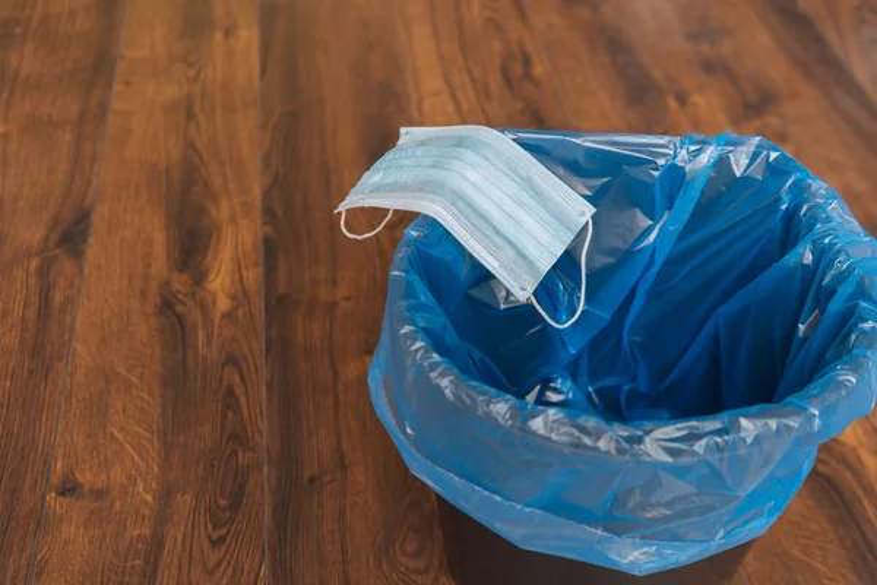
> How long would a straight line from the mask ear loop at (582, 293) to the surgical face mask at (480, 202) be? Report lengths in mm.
about 90 mm
